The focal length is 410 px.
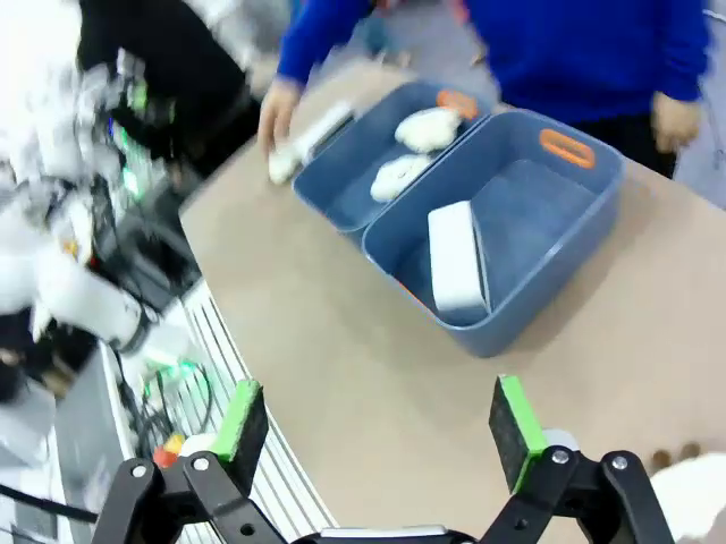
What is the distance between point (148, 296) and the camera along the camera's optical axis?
204.3 centimetres

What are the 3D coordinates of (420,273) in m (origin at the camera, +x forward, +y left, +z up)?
(0.528, -0.072, 0.008)

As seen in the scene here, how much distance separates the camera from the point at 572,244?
373mm

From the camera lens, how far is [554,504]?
0.08m

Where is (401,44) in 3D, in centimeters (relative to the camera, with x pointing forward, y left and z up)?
(274.4, -27.4, 178.0)

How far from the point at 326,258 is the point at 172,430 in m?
0.55

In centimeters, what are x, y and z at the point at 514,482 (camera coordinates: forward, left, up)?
(10.2, -4.3, -5.8)

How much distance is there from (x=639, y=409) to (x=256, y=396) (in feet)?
1.23

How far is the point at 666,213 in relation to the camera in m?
0.41

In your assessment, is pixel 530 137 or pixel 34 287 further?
pixel 34 287

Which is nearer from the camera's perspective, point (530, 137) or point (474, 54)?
point (530, 137)

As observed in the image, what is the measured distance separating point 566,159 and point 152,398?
37.31 inches

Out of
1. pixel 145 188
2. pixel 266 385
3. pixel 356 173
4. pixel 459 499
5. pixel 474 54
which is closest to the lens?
pixel 459 499

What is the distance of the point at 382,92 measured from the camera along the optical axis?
2.727 feet

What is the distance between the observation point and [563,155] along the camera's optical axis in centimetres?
46.6

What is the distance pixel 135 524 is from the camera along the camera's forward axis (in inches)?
2.72

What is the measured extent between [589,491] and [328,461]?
41.6 cm

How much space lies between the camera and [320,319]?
575 mm

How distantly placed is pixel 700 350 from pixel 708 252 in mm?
127

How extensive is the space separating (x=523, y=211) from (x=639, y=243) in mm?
158

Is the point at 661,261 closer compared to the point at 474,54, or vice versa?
the point at 661,261

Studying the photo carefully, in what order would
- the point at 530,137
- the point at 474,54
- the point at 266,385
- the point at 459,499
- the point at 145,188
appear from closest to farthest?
the point at 459,499
the point at 530,137
the point at 266,385
the point at 145,188
the point at 474,54

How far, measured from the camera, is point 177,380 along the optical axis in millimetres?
870
